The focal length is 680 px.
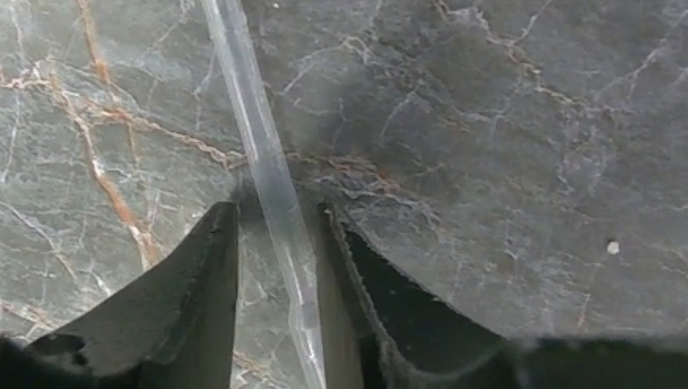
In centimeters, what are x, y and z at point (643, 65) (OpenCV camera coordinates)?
(6.0, -2.6, 14.1)

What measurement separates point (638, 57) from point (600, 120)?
15mm

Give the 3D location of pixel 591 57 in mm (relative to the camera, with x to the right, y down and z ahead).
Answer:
(49, -28, 140)

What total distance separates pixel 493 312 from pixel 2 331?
0.395 ft

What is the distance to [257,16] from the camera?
0.440 feet

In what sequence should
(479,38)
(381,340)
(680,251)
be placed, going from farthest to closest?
(680,251) → (479,38) → (381,340)

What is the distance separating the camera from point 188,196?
5.95 inches

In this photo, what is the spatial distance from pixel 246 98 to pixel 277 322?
2.23 inches

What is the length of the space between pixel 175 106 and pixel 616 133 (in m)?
0.09

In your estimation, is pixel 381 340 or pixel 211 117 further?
pixel 211 117

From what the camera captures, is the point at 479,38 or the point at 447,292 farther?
the point at 447,292

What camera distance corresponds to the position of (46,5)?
13.2 centimetres

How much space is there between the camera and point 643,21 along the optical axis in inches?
5.39

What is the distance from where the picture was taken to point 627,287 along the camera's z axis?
164 mm

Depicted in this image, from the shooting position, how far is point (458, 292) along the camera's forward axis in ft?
0.54

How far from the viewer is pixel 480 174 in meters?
0.15

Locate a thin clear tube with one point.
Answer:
[227, 27]

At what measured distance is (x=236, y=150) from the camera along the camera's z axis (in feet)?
0.48
